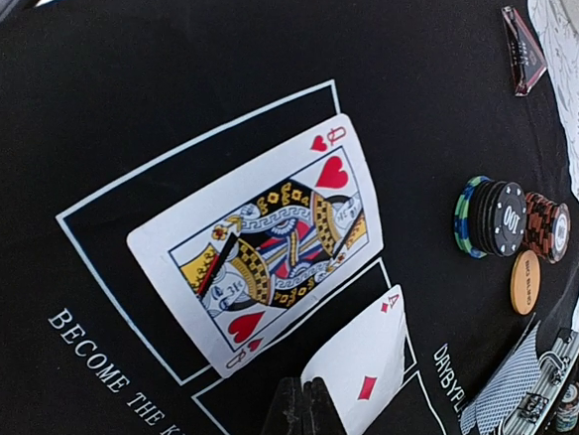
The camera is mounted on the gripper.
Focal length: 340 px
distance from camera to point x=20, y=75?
Around 6.3 centimeters
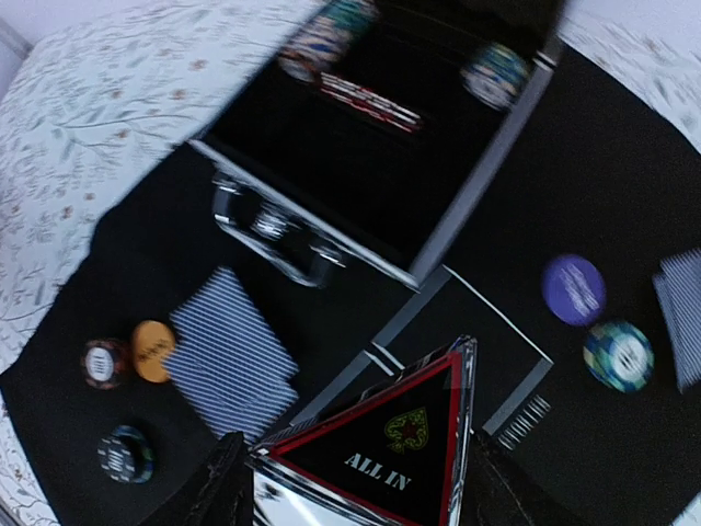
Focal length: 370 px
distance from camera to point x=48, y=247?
Around 31.5 centimeters
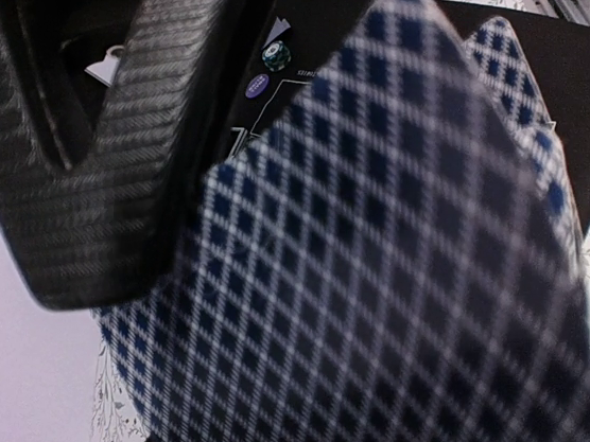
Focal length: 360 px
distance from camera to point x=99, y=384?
Around 51.3 centimeters
